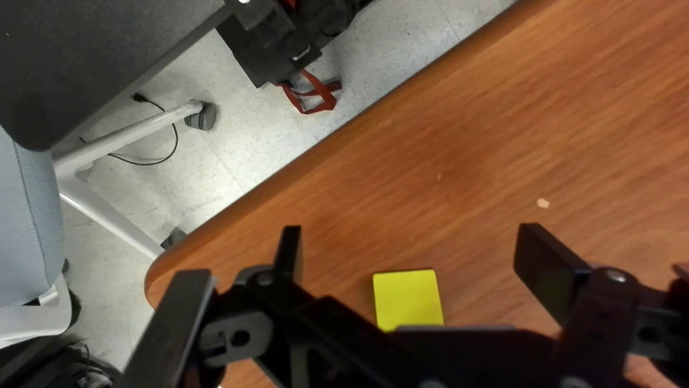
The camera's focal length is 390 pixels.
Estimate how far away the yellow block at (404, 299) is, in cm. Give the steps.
True span ≈ 3.0 cm
Opposite edges: (374, 303), (439, 296)
Span in pixels = √((439 - 374)² + (303 - 296)²) = 65 px
Distance from the camera = focal length · true span / span in pixels = 390 · 3.0 / 65 = 18.0 cm
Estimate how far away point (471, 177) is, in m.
0.175
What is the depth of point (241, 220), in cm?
18.8
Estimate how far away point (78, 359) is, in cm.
105.8
